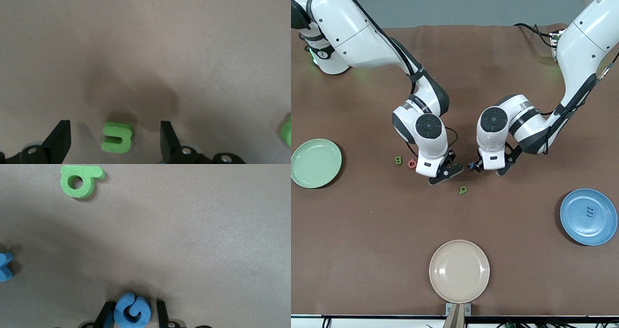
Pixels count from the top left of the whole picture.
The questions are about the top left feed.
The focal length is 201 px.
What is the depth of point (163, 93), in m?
0.159
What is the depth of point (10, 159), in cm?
11.1
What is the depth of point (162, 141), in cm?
14.5
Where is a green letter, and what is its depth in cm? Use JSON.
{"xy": [117, 136], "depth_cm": 15.9}
